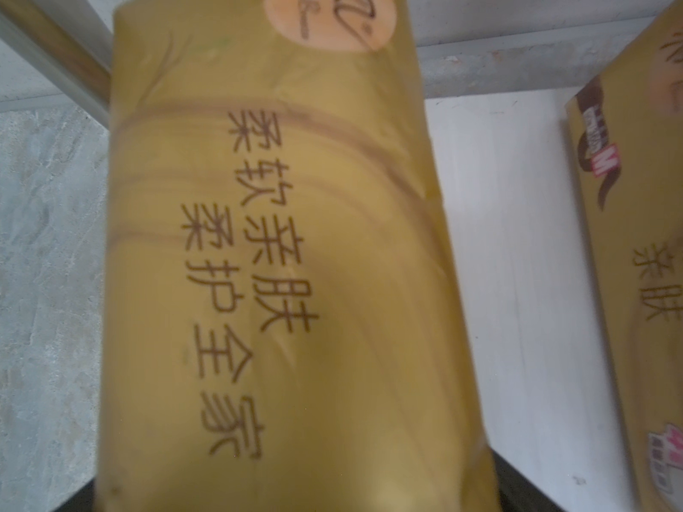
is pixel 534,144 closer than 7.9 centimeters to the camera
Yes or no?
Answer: No.
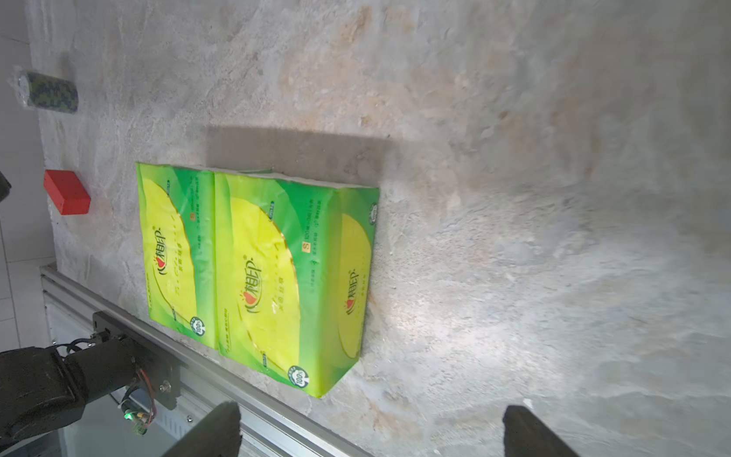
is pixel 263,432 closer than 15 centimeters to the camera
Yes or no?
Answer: No.
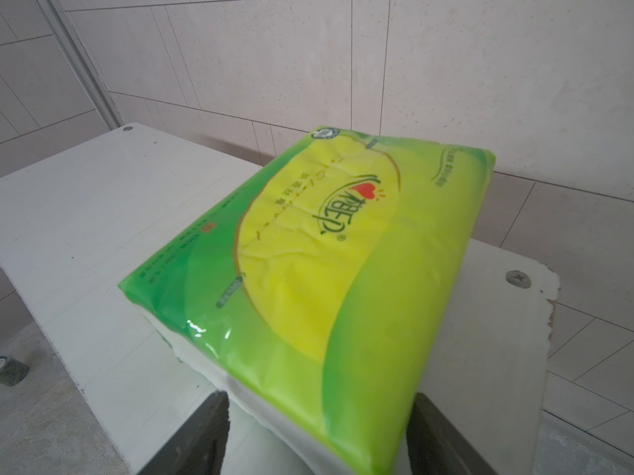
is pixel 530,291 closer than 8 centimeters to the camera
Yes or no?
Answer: No.
